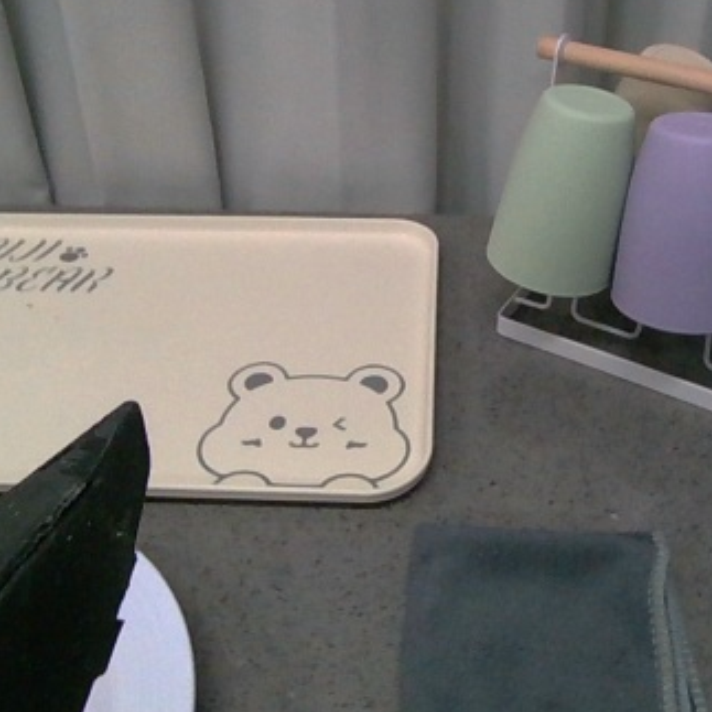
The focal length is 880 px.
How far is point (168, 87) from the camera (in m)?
0.662
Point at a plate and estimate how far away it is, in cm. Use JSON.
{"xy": [144, 697], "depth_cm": 34.0}
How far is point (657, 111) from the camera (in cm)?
52.7
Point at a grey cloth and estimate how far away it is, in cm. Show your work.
Position in the image: (541, 635)
Edges: (404, 635), (684, 635)
Span in the image = 684 - 404 = 280 px
Real span ≈ 12.1 cm
Distance = focal length × real span / span in the image = 880 × 12.1 / 280 = 38.0 cm
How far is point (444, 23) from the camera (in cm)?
66.8
